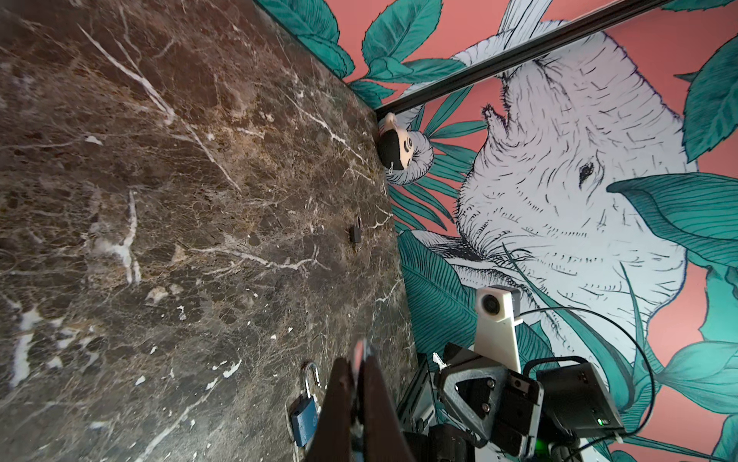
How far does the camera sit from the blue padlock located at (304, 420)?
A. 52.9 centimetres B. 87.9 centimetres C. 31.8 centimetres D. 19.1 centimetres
C. 31.8 centimetres

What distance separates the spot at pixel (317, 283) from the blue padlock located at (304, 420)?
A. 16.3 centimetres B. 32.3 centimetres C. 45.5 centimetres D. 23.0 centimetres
A. 16.3 centimetres

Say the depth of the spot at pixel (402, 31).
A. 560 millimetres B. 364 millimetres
A. 560 millimetres

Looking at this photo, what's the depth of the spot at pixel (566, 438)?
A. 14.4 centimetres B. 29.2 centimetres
B. 29.2 centimetres

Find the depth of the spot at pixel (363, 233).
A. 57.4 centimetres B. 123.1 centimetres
A. 57.4 centimetres

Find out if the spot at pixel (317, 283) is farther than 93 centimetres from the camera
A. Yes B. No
B. No

